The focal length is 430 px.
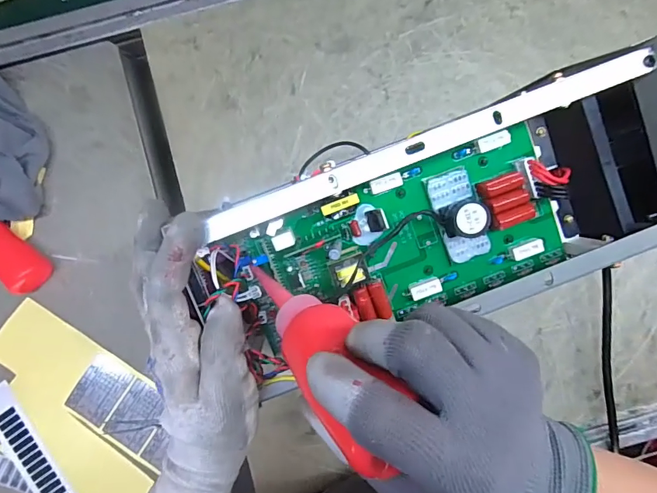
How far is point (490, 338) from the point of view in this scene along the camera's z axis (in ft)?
0.60

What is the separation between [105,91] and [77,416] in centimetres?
39.6

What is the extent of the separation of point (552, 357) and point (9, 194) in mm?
659

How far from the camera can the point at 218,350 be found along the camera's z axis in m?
0.24

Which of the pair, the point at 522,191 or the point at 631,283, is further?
the point at 631,283

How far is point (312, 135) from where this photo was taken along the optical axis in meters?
0.52

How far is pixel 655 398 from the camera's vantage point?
505mm

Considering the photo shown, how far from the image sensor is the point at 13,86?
1.727 feet

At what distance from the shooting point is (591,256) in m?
0.28

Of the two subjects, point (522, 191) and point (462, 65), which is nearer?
point (522, 191)

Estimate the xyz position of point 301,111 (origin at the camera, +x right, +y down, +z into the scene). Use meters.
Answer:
(-0.034, -0.166, 0.525)

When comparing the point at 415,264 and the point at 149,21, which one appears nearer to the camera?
the point at 415,264

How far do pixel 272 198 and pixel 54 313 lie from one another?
40.5cm

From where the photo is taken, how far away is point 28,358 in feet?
1.69

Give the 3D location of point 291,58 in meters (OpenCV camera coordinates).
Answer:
(-0.045, -0.233, 0.528)

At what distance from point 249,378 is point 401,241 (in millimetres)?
142

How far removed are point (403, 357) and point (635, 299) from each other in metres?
0.49

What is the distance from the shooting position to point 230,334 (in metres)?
0.25

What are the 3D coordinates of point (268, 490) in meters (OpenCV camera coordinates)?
(-0.071, 0.290, 0.508)

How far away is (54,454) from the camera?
1.638ft

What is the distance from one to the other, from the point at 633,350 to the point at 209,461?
504 mm
